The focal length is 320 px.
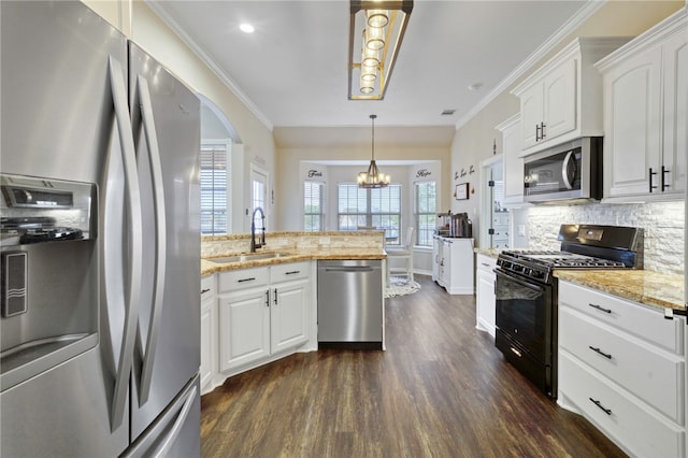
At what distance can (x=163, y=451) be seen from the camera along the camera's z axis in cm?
96

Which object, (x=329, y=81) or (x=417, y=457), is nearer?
(x=417, y=457)

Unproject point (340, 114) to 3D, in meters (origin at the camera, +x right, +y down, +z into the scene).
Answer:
(-0.06, -1.94, 5.40)

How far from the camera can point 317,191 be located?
295 inches

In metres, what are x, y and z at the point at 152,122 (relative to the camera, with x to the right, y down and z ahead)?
(-0.52, -0.29, 0.86)

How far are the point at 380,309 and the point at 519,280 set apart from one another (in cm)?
121

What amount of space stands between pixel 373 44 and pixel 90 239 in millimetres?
2129

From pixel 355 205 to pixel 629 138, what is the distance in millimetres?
6092

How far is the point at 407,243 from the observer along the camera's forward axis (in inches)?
248

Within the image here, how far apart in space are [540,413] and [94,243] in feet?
8.17

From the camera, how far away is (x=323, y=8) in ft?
8.57

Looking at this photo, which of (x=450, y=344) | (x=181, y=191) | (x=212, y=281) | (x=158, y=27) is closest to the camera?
(x=181, y=191)

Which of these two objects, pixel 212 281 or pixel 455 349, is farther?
pixel 455 349

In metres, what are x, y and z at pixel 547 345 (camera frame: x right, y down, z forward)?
(1.38, 0.79, 2.15)

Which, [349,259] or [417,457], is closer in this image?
[417,457]

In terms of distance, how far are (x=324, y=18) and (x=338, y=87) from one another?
1.50 meters

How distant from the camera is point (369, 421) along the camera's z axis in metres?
1.94

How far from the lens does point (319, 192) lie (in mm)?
7539

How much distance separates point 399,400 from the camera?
7.11 feet

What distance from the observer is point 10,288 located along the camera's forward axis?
1.96 feet

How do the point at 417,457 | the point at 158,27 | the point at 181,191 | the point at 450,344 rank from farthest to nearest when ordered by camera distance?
1. the point at 450,344
2. the point at 158,27
3. the point at 417,457
4. the point at 181,191

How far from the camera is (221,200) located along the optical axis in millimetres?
4801

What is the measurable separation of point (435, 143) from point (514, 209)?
2864 mm
